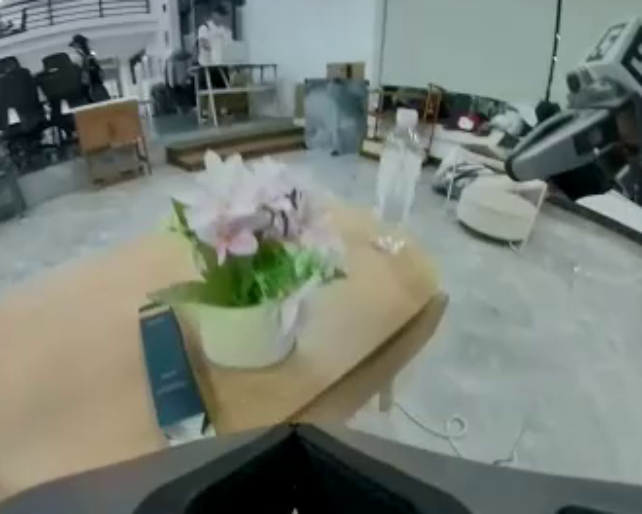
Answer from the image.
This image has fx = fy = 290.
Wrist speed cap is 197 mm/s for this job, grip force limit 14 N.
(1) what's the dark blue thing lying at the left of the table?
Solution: Looks like a book or slim box
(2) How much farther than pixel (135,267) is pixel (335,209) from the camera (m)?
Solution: about 0.217 m
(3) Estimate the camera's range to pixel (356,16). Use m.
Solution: about 2.881 m
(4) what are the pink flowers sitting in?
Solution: A pale round pot
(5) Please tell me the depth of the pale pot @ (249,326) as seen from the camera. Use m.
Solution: about 0.253 m
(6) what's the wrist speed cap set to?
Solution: The wrist speed cap is 197 mm/s.
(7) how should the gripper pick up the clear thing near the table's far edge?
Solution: Grip it gently around the middle and keep it upright, since it looks thin-walled and could crush or tip.
